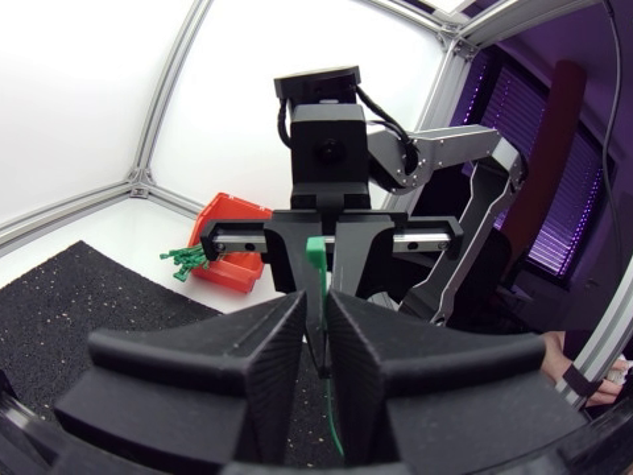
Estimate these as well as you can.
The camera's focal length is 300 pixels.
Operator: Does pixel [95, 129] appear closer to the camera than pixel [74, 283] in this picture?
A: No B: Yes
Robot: A
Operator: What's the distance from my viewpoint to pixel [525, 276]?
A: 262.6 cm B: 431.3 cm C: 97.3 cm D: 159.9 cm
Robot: A
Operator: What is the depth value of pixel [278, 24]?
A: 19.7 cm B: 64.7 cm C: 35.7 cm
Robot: B
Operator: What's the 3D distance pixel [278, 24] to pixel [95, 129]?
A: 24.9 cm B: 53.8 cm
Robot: B
